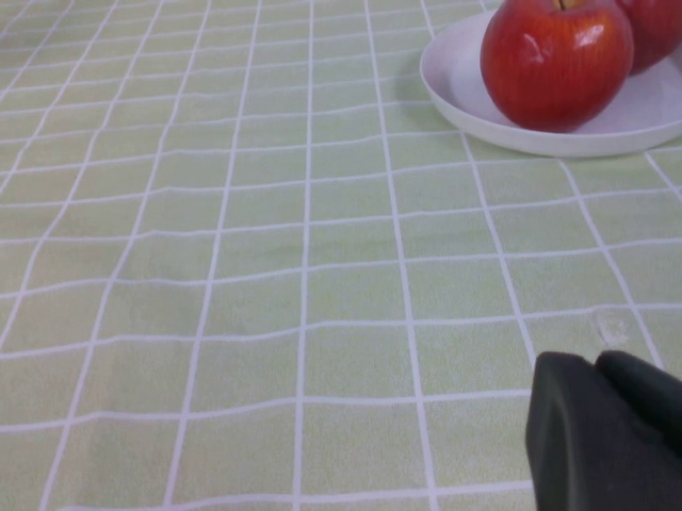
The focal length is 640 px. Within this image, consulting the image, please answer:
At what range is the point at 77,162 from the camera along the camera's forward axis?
405mm

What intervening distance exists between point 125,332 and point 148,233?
0.231 feet

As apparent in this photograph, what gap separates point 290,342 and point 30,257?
15.7cm

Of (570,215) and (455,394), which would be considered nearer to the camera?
(455,394)

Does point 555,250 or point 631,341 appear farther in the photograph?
point 555,250

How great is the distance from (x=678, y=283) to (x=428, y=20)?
0.315 metres

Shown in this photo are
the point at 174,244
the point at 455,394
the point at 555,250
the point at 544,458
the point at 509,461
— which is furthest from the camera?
the point at 174,244

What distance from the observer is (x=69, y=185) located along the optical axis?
1.264 feet

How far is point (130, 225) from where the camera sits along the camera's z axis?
35.2 centimetres

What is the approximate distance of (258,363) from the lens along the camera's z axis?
27.2cm

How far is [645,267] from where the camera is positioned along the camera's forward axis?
29.2 centimetres

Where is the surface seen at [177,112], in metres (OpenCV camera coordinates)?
(-0.109, -0.104, 0.442)

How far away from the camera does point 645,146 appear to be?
343 millimetres

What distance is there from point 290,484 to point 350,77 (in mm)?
311

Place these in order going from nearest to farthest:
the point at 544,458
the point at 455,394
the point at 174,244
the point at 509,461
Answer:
1. the point at 544,458
2. the point at 509,461
3. the point at 455,394
4. the point at 174,244

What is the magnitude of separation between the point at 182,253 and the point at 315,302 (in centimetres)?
8.1

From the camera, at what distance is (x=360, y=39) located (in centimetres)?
50.0

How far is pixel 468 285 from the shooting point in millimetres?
294

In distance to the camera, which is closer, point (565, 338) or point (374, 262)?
point (565, 338)

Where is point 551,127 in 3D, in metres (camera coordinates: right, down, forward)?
(0.119, -0.076, 0.358)

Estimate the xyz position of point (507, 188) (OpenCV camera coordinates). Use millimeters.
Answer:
(91, -40, 343)

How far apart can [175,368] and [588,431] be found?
21.9 cm

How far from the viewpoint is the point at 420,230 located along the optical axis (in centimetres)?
32.5
